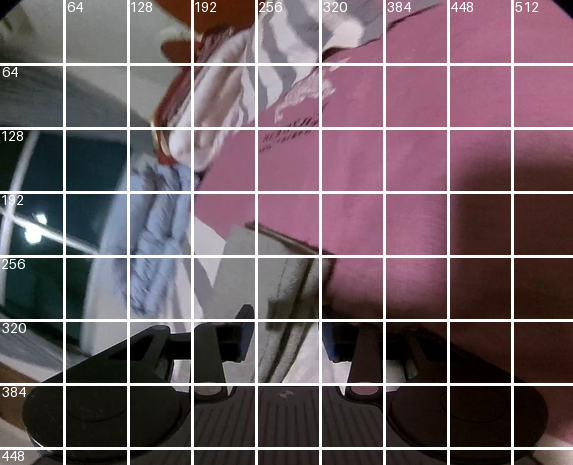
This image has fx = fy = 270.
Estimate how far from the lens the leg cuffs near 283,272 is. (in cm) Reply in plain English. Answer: Roughly 16 cm from the viewpoint.
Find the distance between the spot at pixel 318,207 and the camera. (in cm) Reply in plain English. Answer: About 19 cm from the camera.
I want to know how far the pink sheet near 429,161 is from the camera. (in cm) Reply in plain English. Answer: About 11 cm.
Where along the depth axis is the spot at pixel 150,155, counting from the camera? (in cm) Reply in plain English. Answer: That's 148 cm.
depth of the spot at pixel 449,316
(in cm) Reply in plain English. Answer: Roughly 8 cm.
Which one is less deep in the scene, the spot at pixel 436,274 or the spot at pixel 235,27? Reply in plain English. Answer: The spot at pixel 436,274, by the look of it.
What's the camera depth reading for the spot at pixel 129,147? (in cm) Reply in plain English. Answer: 146 cm, roughly.
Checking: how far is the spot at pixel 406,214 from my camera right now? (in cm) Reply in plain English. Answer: The camera is 12 cm from the spot at pixel 406,214.
